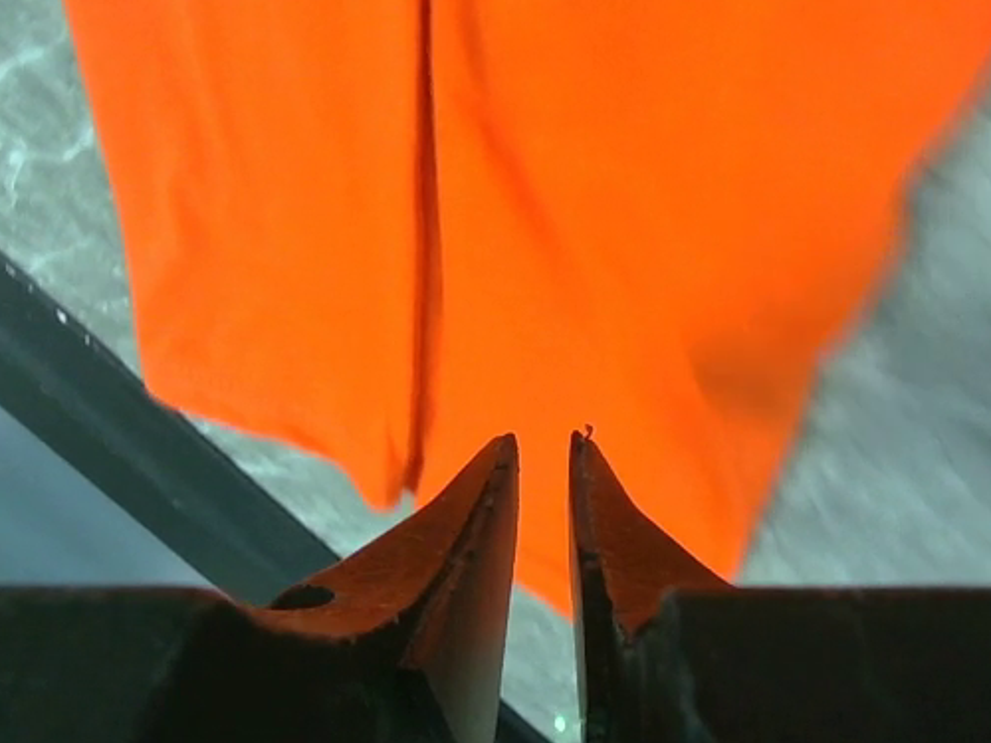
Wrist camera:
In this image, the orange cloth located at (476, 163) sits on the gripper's left.
